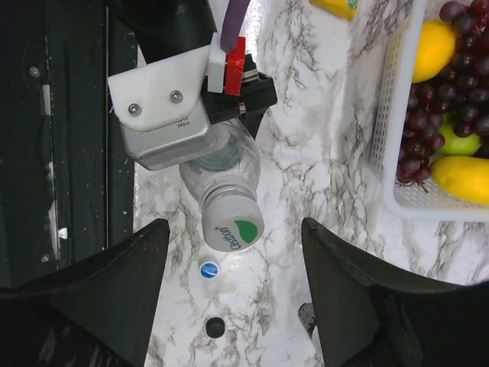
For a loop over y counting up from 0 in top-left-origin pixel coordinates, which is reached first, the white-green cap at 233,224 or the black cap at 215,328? the white-green cap
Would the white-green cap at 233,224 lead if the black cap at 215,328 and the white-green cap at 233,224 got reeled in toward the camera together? yes
